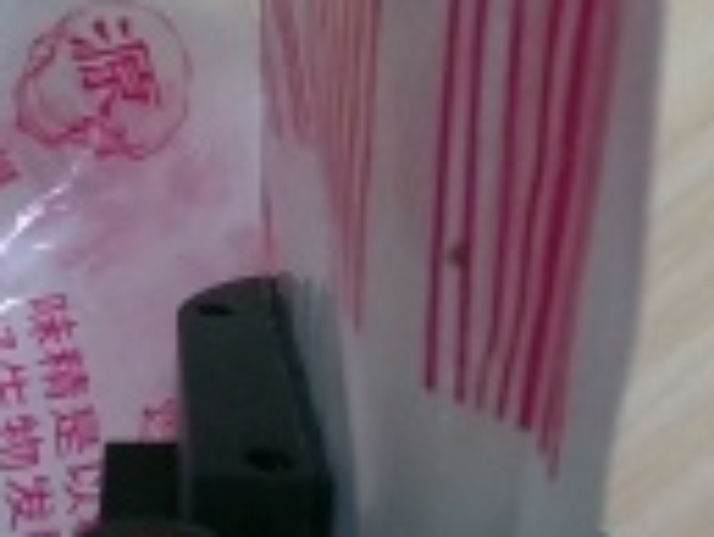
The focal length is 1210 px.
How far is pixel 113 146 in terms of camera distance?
13.9cm

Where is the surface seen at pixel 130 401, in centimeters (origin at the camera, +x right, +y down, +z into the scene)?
(-2.4, 1.4, 12.5)

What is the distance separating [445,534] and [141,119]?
85 millimetres

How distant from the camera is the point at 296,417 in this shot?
0.088m

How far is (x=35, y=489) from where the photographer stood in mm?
119

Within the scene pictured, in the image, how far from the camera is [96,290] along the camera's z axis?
130 millimetres

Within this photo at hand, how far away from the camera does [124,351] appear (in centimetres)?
12.7

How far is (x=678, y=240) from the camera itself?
154 mm

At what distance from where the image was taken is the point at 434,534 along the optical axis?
6.8 centimetres

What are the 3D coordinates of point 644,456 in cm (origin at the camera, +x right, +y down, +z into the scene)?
(3.2, 2.1, 13.8)

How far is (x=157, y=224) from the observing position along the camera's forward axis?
0.441 ft

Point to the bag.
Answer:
[467,135]
